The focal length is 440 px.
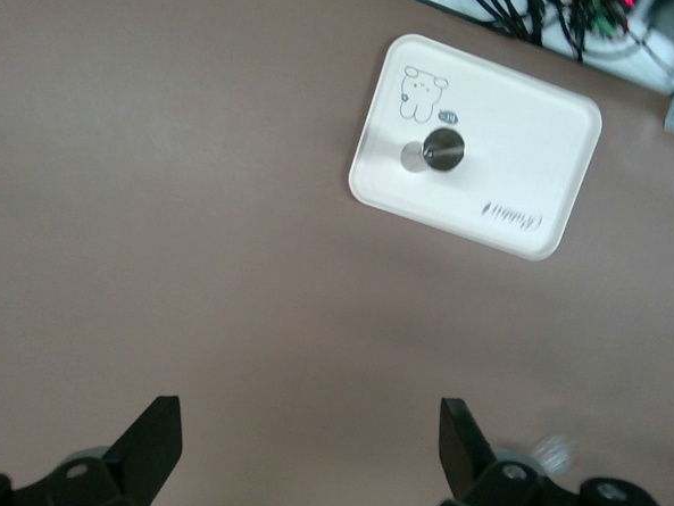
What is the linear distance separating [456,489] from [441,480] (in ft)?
1.985

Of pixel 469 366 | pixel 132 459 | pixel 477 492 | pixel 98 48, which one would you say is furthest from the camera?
pixel 469 366

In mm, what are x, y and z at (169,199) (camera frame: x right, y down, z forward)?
(-214, -68, 563)

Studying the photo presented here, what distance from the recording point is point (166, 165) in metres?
0.557

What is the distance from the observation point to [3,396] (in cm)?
57.7

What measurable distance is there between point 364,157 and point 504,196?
0.199 meters

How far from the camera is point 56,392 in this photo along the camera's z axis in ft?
1.911

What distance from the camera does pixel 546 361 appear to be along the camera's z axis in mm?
642

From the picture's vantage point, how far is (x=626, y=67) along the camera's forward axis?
0.594 metres

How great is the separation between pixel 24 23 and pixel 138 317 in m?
0.377

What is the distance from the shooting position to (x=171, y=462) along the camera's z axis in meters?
0.141

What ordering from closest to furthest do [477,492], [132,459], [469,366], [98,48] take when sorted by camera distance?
[477,492] < [132,459] < [98,48] < [469,366]

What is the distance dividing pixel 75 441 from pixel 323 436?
1.113 feet

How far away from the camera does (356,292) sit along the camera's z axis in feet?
1.973

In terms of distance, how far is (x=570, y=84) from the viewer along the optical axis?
58.6cm

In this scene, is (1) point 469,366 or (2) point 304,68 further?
(1) point 469,366

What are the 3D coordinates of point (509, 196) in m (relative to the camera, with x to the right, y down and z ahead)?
(0.236, -0.077, 0.600)

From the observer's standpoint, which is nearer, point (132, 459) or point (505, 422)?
point (132, 459)

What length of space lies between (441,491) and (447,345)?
0.232 meters

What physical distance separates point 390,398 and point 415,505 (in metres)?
0.179

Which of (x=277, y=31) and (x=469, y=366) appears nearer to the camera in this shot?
(x=277, y=31)

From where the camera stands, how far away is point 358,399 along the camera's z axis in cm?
62.3

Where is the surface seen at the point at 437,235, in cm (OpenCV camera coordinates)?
(13.6, -2.3, 60.1)
